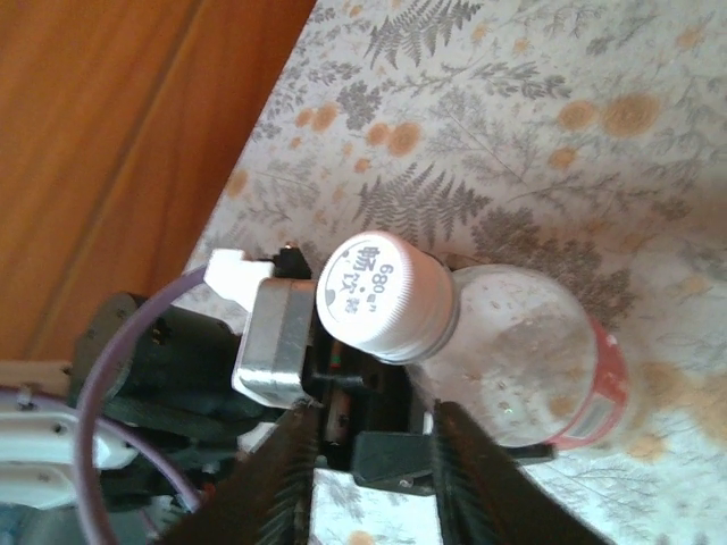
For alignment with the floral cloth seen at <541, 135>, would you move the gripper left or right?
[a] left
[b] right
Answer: [b]
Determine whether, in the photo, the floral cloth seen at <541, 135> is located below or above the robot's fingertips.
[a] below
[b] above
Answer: [b]
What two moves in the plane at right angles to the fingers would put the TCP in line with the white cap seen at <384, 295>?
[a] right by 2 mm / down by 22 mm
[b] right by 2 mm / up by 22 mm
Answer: [b]
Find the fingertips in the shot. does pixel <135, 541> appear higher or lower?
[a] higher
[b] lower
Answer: [b]
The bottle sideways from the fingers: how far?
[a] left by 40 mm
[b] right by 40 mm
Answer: [b]
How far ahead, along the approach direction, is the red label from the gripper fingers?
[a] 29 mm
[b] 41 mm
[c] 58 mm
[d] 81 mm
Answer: [c]
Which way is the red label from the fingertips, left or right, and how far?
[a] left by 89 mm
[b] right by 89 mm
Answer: [b]
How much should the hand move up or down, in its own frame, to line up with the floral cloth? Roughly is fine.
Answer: up by 9 mm
